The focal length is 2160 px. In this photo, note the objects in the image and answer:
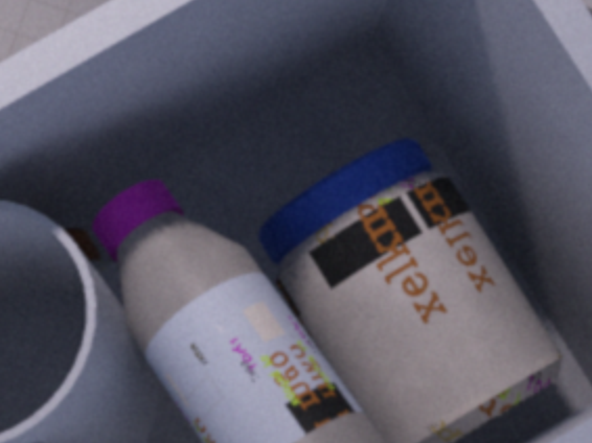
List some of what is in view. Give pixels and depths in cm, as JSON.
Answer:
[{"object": "jar", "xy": [408, 301], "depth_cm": 77.5}]

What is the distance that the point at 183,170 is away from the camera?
0.89 meters

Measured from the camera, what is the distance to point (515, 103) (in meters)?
0.77

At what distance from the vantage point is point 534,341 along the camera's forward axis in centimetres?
78.6

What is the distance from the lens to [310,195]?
0.79 m

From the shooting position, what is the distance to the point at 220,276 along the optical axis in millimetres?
725
